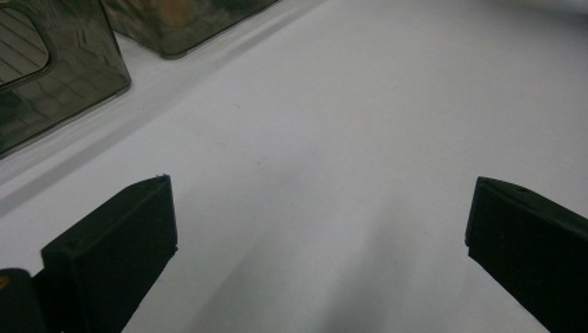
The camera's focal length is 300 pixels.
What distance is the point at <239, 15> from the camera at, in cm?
23.7 centimetres

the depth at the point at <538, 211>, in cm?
6.5 centimetres

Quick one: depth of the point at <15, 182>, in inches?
5.4 inches

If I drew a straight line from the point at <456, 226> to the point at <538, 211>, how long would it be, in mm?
87 millimetres

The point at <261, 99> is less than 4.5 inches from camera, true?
no

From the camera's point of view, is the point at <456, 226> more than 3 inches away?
yes

